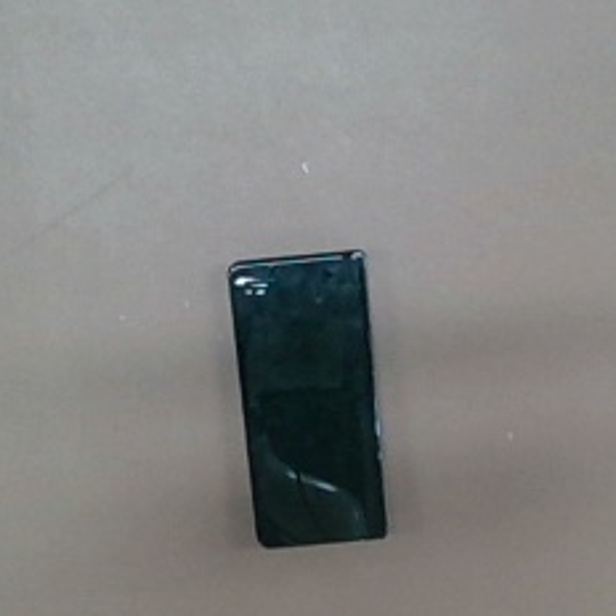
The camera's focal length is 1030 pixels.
**Question:** Looking at this picture, how long is the black phone seen at (x=298, y=306), in centimeters?
**Answer:** That's around 16cm.

**Question:** For my lab report, what is the width of the black phone seen at (x=298, y=306), in centimeters?
**Answer:** I'd put it at 7cm.

